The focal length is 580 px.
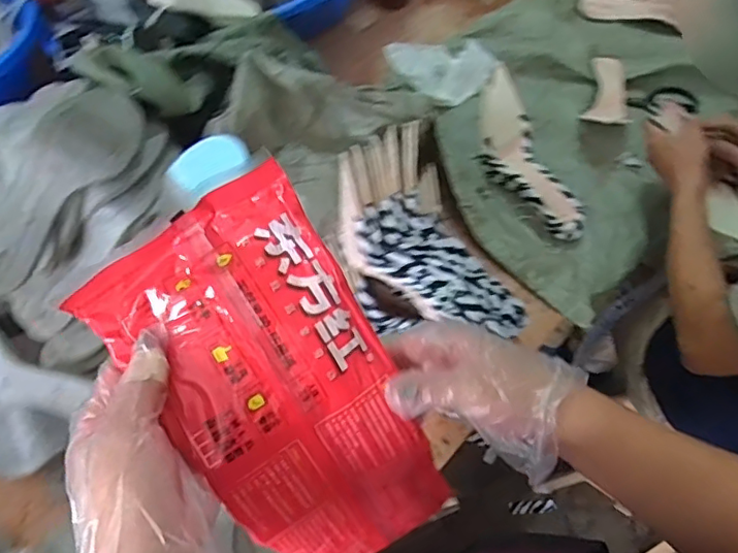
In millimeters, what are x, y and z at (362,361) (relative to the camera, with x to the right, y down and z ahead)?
(-4, 55, 369)

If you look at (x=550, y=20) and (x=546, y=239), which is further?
(x=550, y=20)

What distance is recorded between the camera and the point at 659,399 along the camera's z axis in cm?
92.4

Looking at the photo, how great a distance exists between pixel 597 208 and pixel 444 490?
2.004ft

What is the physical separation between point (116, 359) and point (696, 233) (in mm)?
745

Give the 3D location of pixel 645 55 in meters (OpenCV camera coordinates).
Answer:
(0.530, -0.424, 1.102)

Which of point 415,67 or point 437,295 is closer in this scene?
point 437,295

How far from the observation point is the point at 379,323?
733mm

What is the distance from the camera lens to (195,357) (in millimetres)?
342

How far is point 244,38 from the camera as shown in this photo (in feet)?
2.736

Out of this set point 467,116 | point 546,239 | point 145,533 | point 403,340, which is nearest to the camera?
point 145,533

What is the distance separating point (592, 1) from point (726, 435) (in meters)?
0.835

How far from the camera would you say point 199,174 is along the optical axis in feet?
2.007

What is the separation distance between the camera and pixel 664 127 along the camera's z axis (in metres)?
0.851

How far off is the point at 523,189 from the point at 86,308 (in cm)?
69.8

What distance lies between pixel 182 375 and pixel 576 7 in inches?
45.07

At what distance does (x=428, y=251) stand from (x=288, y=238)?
0.374 meters

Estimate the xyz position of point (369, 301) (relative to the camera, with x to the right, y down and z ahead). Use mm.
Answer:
(0, 32, 723)

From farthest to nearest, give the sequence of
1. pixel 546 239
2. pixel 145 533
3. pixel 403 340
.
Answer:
pixel 546 239 > pixel 403 340 > pixel 145 533

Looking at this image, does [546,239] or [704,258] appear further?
[546,239]

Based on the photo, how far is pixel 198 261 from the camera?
34.2 cm

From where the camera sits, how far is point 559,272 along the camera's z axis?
2.774 feet

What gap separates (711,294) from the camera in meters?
0.721
